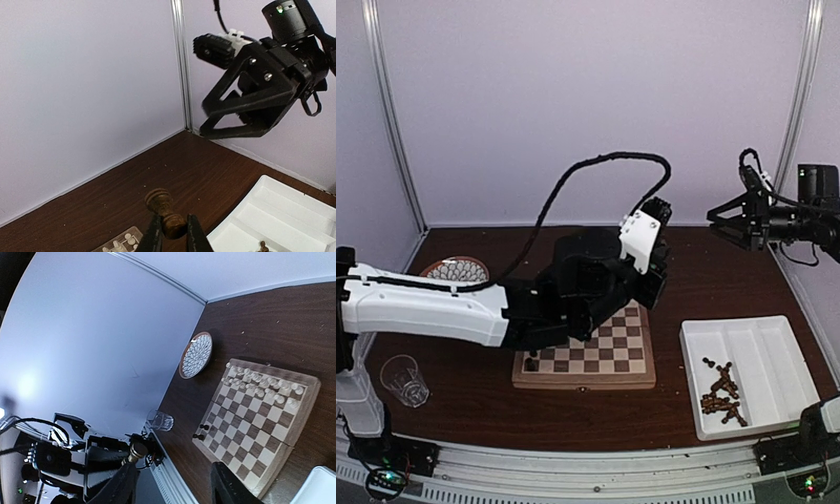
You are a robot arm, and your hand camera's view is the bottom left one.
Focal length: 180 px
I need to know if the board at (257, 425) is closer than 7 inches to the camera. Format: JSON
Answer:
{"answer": false}
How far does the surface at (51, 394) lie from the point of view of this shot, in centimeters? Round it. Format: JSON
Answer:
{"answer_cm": 74}
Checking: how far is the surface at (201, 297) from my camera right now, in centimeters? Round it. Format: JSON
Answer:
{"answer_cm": 89}
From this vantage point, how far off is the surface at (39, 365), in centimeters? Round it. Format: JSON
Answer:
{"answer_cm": 69}
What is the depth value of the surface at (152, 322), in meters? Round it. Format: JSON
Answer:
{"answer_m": 0.85}
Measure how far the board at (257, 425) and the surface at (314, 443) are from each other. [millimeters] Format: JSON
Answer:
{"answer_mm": 137}
